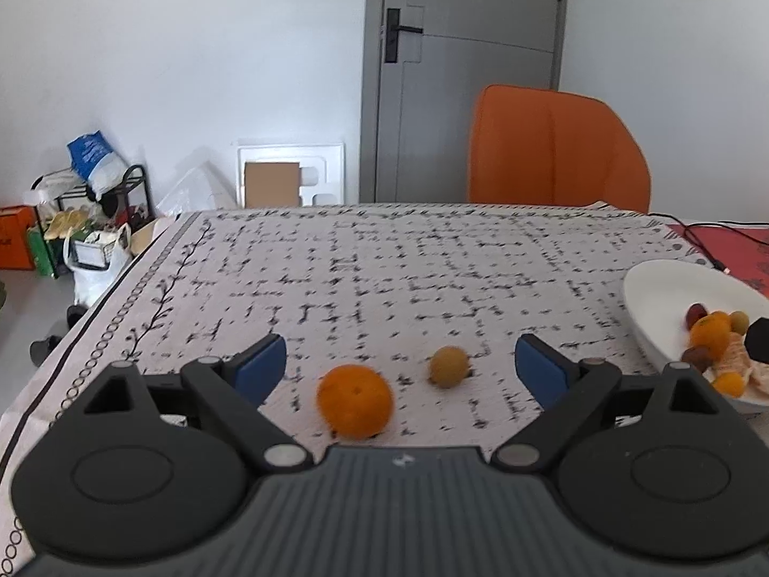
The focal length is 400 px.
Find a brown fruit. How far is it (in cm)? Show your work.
Pixel: (449, 364)
Endpoints: (429, 367), (469, 367)
Size in pixels = 469 - 429 = 40 px
Real size ≈ 2.5 cm
Depth = focal length × real size / size in pixels = 400 × 2.5 / 40 = 25.0 cm
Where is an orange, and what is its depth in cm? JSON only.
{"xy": [354, 400], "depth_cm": 19.5}
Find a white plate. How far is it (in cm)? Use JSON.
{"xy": [661, 289], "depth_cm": 32.0}
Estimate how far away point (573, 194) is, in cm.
82.5
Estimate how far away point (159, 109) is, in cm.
145.0
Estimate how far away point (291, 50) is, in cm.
144.9
